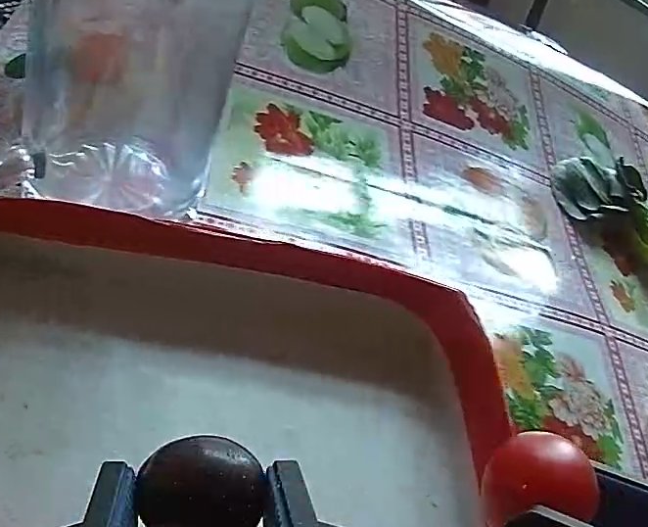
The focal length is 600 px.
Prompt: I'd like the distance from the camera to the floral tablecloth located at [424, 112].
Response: About 0.387 m from the camera.

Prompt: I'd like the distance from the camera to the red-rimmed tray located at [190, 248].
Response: About 0.217 m from the camera.

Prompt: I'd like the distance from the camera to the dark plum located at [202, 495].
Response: About 0.107 m from the camera.

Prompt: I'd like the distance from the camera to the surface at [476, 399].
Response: About 0.224 m from the camera.

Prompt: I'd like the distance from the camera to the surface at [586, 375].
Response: About 0.292 m from the camera.

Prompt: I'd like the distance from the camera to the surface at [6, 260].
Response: About 0.197 m from the camera.

